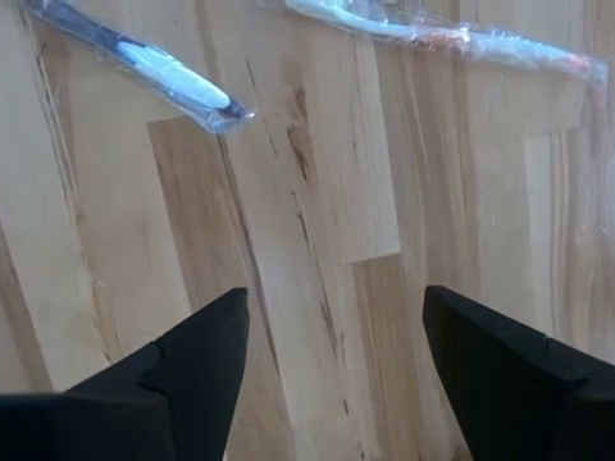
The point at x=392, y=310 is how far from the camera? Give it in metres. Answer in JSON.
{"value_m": 0.265}
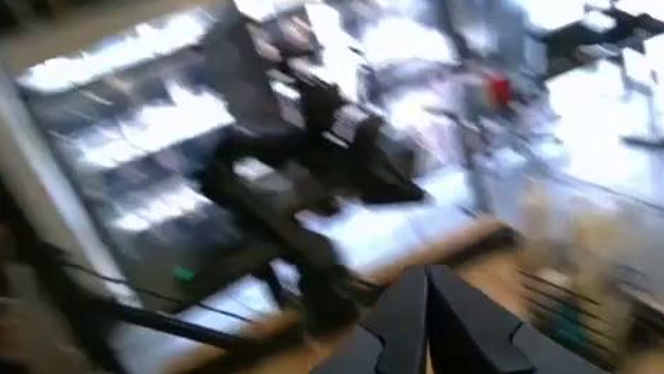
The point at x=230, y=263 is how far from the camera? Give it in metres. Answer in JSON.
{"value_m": 1.164}
